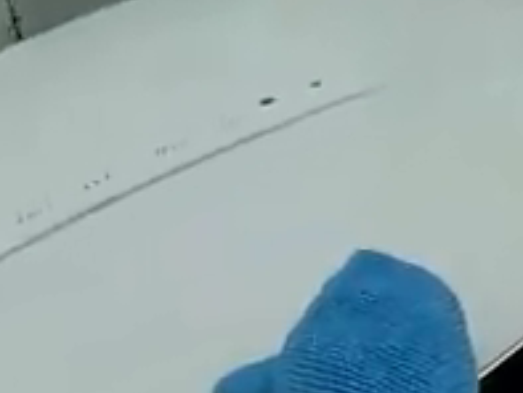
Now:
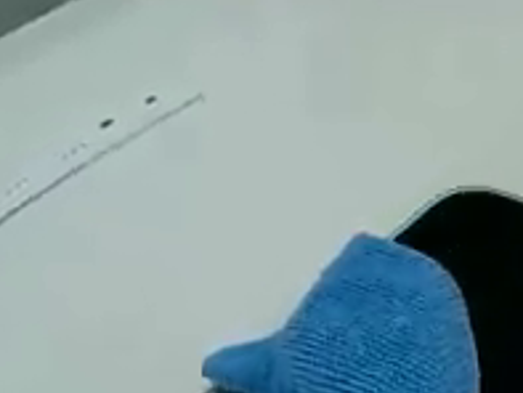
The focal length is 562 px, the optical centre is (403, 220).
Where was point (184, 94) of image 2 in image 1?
[351, 85]
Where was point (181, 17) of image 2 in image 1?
[333, 6]
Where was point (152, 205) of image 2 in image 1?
[323, 195]
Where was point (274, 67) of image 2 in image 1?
[444, 71]
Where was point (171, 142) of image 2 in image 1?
[338, 131]
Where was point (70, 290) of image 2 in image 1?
[228, 271]
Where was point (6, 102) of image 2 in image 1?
[141, 64]
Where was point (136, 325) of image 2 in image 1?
hidden
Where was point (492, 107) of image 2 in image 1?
out of view
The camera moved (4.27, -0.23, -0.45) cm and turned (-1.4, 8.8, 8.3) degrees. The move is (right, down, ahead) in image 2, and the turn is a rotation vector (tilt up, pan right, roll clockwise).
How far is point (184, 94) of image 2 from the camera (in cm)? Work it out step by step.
In image 1: (351, 85)
Lens distortion: too large to triangulate
Estimated depth ~ 34.0 cm
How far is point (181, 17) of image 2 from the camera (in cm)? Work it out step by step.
In image 1: (333, 6)
Lens distortion: too large to triangulate
Estimated depth ~ 50.2 cm
